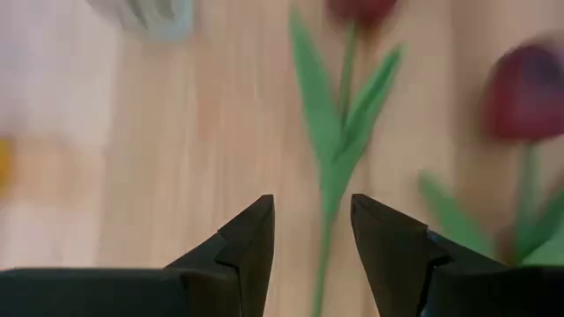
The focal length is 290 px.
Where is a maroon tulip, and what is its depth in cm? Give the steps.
Pixel: (523, 105)
Edge pixels: (524, 45), (524, 138)
Size in pixels = 138 - 45 = 93 px
Actual size ≈ 4.5 cm
Depth = focal length * actual size / size in pixels = 290 * 4.5 / 93 = 14.0 cm
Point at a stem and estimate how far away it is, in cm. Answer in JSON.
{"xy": [351, 33], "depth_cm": 18.7}
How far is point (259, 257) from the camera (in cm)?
8.3
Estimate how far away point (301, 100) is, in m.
0.188
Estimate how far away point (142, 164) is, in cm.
21.3
